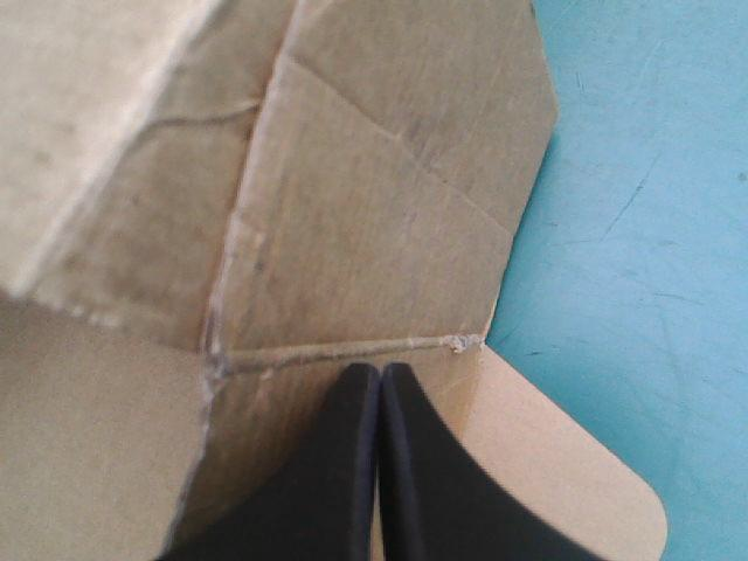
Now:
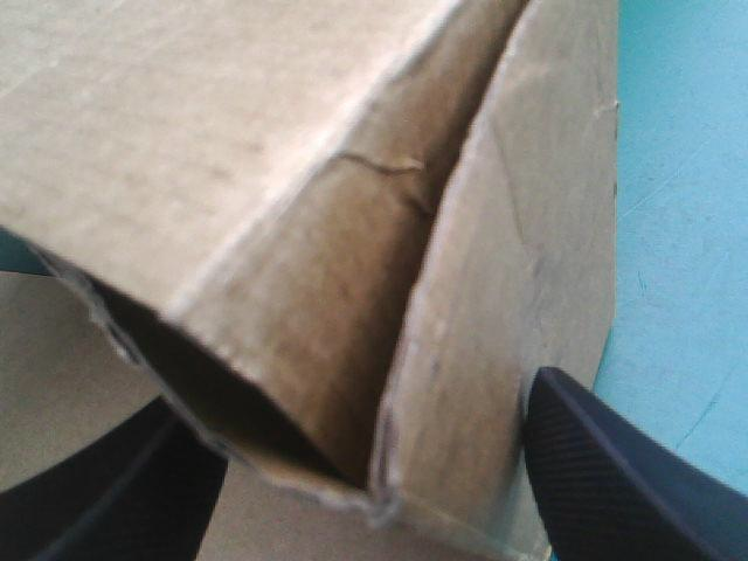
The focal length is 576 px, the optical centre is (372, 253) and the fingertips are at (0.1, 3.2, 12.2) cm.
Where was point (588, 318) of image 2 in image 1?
[511, 137]
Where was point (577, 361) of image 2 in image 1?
[500, 178]
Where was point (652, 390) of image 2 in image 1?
[585, 184]
